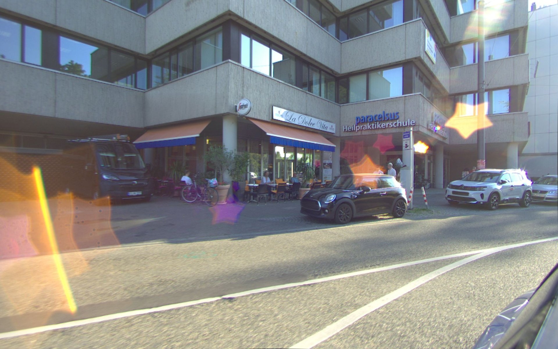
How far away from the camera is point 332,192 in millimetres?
8627

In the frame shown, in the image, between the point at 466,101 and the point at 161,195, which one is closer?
the point at 161,195

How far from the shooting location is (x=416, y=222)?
335 inches

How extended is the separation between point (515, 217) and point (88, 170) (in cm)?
1504

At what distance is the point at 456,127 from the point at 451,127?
0.34 m

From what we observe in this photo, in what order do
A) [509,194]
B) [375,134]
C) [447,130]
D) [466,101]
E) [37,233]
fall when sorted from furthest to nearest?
1. [466,101]
2. [447,130]
3. [375,134]
4. [509,194]
5. [37,233]

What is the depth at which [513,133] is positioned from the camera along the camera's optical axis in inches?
805

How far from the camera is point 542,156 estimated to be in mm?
30315

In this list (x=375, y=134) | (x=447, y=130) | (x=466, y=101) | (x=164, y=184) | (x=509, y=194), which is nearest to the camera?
(x=509, y=194)

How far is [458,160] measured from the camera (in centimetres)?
3581

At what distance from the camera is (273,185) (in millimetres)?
12600

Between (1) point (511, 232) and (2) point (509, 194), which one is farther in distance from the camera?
(2) point (509, 194)

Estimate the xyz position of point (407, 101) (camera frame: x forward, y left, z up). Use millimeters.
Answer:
(16011, -7365, 3693)

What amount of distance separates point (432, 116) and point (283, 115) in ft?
33.3

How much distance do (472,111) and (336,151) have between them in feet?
40.6

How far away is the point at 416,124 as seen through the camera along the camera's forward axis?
51.6ft

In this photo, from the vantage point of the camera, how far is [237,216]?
9.26 m

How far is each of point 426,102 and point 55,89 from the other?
61.1 ft

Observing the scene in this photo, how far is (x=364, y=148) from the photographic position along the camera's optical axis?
25654 mm

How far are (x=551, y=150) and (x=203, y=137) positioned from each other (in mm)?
35483

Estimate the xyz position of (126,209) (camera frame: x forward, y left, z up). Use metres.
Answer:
(9.90, 5.11, -1.25)

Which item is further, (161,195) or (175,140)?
(161,195)

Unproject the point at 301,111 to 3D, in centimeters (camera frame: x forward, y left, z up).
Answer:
(1519, -139, 304)
